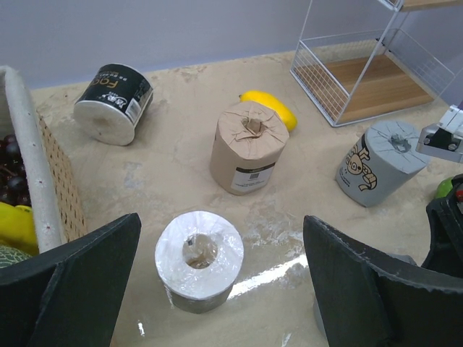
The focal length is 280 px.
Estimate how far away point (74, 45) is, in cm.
53.9
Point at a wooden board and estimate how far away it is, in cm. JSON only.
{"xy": [386, 90], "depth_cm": 67.1}
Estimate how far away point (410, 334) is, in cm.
6.2
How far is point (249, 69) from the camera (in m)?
0.674
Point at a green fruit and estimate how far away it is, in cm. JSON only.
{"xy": [11, 256], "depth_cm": 21.5}
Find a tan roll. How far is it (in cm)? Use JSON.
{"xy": [251, 134], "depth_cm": 40.9}
